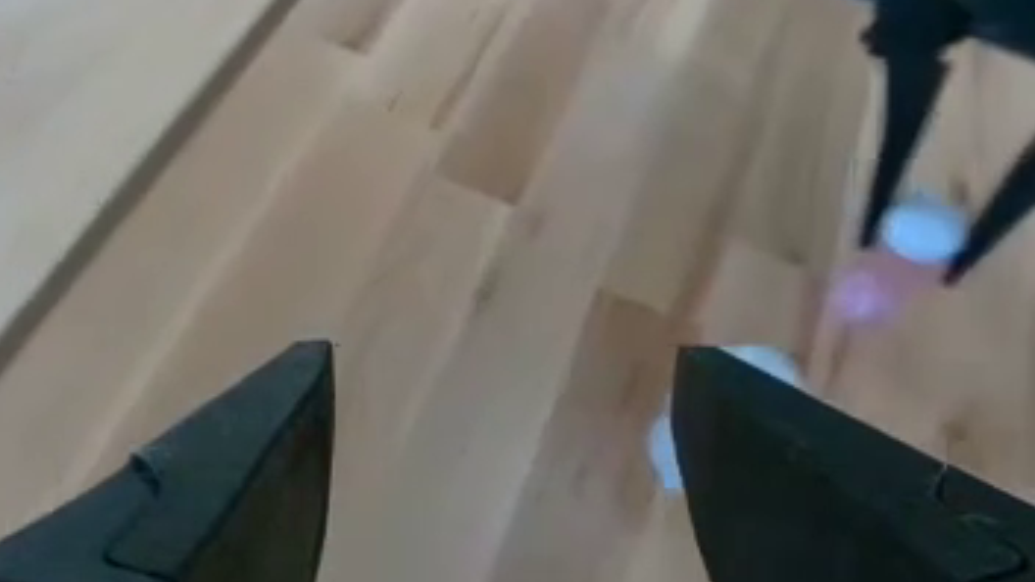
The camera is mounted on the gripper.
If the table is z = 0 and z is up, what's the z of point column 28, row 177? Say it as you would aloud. zero centimetres
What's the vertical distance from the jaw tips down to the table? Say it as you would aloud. seven centimetres
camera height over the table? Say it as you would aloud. seventeen centimetres
